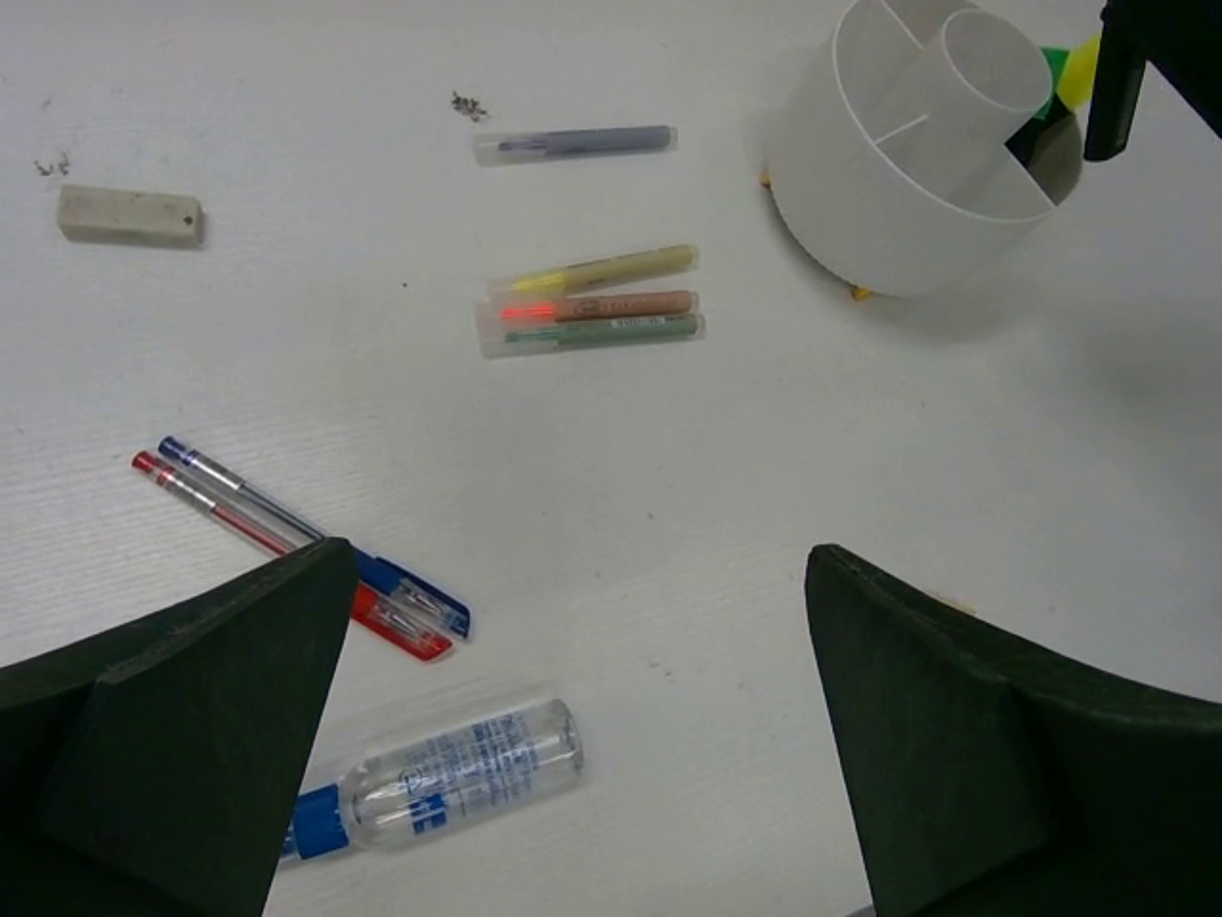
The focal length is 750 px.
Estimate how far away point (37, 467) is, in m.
0.294
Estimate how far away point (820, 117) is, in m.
0.368
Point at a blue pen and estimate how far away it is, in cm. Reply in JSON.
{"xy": [379, 574], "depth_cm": 30.9}
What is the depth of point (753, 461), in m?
0.381
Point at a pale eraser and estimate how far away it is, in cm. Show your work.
Pixel: (90, 214)
Edge pixels: (127, 241), (132, 192)
Span in pixels = sqrt((132 - 127)^2 + (241 - 192)^2) = 49 px
Real span ≈ 2.2 cm
Distance = focal length * real span / span in pixels = 750 * 2.2 / 49 = 33.7 cm
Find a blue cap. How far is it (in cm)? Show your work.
Pixel: (319, 831)
Edge pixels: (309, 792), (327, 853)
Span in pixels = sqrt((327 - 309)^2 + (853 - 792)^2) = 64 px
Real span ≈ 2.2 cm
Distance = focal length * real span / span in pixels = 750 * 2.2 / 64 = 25.8 cm
